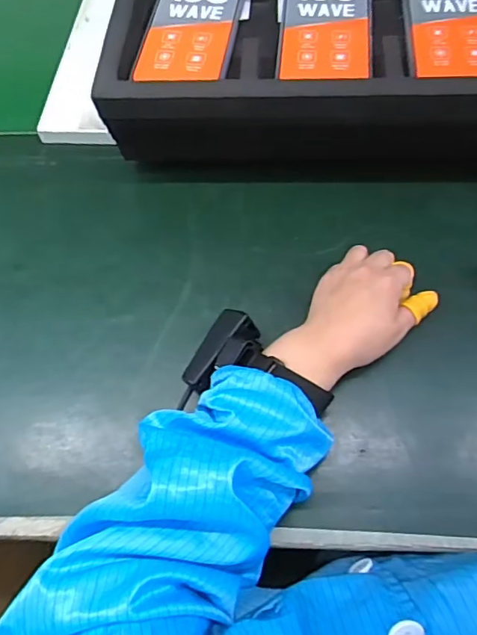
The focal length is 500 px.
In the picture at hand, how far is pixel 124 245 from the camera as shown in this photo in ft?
1.595

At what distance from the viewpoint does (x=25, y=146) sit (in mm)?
537

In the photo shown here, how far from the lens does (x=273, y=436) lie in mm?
326

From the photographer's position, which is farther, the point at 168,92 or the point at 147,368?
the point at 147,368

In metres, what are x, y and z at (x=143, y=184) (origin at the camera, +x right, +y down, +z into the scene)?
(-0.095, -0.135, 0.505)

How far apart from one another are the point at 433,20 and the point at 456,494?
1.292 ft

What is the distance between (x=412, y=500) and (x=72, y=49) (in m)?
0.584

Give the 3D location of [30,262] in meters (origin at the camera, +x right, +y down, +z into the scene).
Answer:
(-0.200, -0.054, 0.489)

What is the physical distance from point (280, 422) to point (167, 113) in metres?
0.256

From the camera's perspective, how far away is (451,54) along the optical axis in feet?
1.299

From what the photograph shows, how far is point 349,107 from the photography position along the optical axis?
0.384 meters

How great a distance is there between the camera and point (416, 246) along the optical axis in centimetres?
46.1

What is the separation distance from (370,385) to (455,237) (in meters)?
0.163

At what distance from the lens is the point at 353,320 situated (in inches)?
14.91

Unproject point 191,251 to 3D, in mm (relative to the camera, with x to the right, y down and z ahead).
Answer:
(-45, -63, 475)

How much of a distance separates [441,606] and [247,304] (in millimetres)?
261

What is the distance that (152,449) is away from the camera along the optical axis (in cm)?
31.5

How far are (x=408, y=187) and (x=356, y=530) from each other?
1.029ft

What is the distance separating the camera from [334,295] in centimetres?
39.2

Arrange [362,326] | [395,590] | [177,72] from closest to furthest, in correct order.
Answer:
1. [395,590]
2. [362,326]
3. [177,72]

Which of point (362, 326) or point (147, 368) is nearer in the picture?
point (362, 326)

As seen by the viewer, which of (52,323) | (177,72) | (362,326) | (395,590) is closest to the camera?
(395,590)

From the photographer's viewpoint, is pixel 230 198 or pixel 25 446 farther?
pixel 230 198
